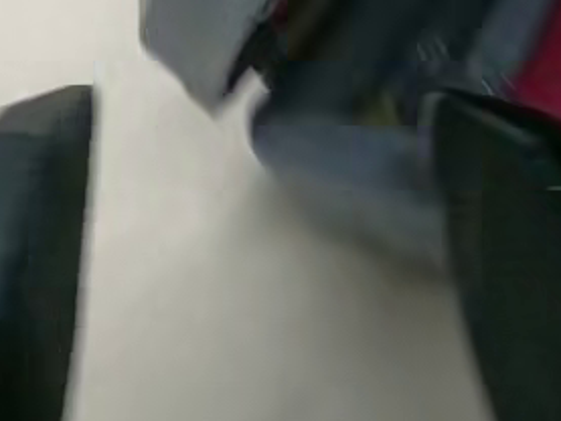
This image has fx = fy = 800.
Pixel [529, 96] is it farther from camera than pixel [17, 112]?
yes
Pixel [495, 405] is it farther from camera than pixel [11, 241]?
yes
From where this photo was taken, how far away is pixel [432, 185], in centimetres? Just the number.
11.1
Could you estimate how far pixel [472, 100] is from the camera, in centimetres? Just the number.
9.4
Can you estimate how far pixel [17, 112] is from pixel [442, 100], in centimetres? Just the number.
5.1
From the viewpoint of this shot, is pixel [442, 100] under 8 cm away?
no
